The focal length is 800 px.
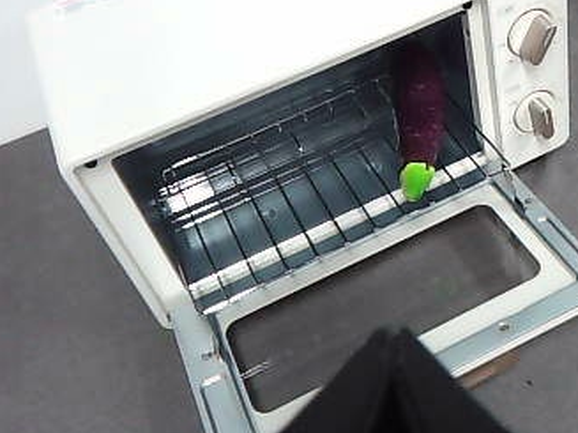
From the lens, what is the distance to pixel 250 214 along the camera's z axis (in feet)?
2.22

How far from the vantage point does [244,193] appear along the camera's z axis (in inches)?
27.35

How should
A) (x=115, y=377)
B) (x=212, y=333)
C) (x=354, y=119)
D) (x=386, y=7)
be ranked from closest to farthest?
(x=386, y=7)
(x=212, y=333)
(x=115, y=377)
(x=354, y=119)

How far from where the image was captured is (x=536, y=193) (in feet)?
2.15

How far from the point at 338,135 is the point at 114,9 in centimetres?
21.3

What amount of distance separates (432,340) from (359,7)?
23.1 centimetres

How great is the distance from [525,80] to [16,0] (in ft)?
1.69

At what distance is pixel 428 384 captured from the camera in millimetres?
106

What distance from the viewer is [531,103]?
1.959ft

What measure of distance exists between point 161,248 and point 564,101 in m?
0.33

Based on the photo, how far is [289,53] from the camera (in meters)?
0.52

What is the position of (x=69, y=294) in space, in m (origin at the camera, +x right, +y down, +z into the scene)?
(-0.187, 0.067, 0.727)

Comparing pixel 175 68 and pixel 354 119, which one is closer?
pixel 175 68

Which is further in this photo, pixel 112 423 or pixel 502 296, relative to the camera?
pixel 112 423

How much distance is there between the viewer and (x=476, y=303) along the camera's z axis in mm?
599

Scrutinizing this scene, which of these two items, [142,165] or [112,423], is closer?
[112,423]

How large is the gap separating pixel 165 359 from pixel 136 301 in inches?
2.80

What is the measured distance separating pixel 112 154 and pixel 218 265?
0.16m

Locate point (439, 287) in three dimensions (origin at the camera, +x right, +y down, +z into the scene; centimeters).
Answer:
(11.7, 5.6, 61.9)

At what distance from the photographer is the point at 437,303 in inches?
24.00

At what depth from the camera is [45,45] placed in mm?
612

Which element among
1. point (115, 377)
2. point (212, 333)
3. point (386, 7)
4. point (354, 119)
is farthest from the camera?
point (354, 119)

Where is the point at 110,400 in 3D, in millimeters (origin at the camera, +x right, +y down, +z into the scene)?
(-133, 139, 637)
